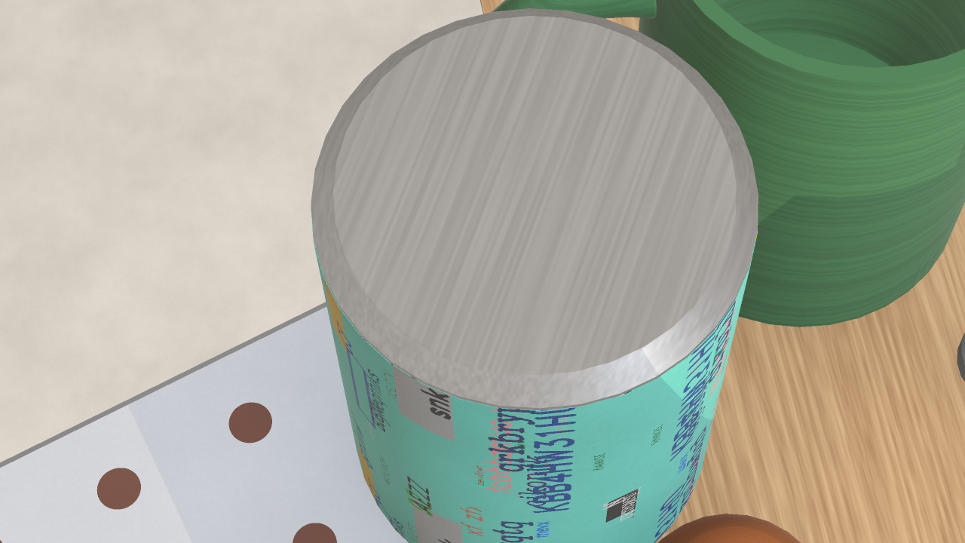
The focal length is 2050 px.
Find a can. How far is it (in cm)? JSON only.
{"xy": [533, 277], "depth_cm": 32.9}
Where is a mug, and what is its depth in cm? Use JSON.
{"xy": [829, 136], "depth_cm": 36.8}
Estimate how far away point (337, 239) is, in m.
0.333
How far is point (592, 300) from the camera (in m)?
0.327
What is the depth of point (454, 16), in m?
1.368
